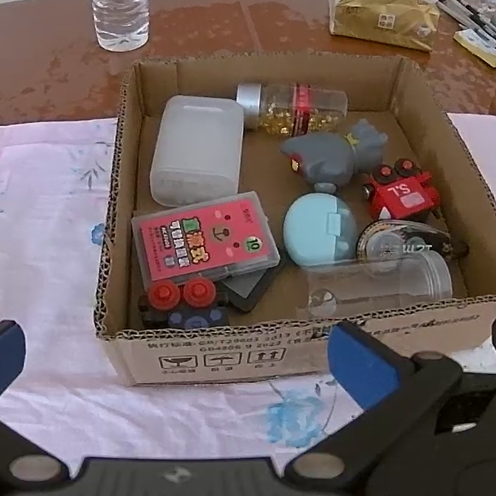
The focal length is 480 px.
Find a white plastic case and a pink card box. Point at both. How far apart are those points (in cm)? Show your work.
White plastic case: at (197, 150), depth ≈ 33.4 cm
Pink card box: at (205, 244), depth ≈ 30.7 cm
Gap across the image ≈ 6.4 cm
Depth gap = 33.4 - 30.7 = 2.7 cm
Distance = sqrt(gap across the image^2 + depth gap^2) = sqrt(6.4^2 + 2.7^2) = 6.9 cm
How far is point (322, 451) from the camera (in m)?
0.063
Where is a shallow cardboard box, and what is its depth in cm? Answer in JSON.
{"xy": [482, 195], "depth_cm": 27.9}
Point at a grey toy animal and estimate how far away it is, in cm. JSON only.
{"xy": [335, 156], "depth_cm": 32.8}
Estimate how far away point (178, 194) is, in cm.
34.0
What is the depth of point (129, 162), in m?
0.344
